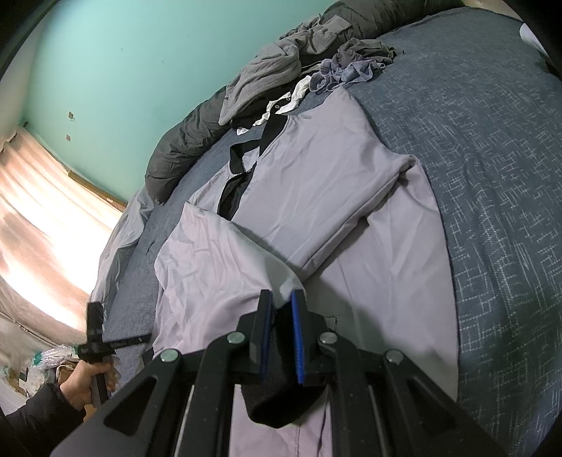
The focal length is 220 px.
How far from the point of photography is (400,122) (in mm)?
206

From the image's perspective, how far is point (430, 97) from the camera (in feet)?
0.61

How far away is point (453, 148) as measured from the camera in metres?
0.14

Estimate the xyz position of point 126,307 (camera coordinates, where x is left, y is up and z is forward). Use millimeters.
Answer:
(569, -250, 627)

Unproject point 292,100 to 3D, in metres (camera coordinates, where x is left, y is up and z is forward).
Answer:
(-0.033, 0.384, 0.502)

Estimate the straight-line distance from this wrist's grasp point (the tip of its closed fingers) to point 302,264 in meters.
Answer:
0.06

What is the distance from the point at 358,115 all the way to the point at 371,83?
0.546 ft

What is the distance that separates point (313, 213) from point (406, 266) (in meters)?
0.10

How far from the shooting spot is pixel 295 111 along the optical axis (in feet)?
1.52

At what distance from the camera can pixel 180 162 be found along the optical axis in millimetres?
916

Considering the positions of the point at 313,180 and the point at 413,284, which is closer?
the point at 413,284

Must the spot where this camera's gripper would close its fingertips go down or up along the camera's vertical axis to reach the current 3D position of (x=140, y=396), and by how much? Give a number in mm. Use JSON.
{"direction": "down", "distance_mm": 17}

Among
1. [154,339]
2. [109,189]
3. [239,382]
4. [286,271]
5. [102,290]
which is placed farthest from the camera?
[109,189]

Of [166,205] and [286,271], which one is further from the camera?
[166,205]

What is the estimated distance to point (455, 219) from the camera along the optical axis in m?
0.12

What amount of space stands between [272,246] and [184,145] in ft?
2.96

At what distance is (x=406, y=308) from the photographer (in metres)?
0.11

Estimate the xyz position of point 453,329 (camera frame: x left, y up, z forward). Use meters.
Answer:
(-0.100, -0.051, 0.085)

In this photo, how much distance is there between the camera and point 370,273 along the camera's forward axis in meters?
0.15

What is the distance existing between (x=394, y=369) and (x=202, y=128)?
100.3 cm

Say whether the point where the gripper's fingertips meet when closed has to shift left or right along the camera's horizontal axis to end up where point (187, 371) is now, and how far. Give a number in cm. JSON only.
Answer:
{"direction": "left", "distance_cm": 3.5}

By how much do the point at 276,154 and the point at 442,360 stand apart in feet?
1.18

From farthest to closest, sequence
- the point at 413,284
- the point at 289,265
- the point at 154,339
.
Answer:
the point at 154,339 → the point at 289,265 → the point at 413,284

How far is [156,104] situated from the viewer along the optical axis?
996 mm

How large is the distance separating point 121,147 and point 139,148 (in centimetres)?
20.6

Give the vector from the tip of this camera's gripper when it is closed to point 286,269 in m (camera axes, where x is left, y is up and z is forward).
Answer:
(-0.004, 0.015, 0.029)

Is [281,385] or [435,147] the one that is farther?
[435,147]
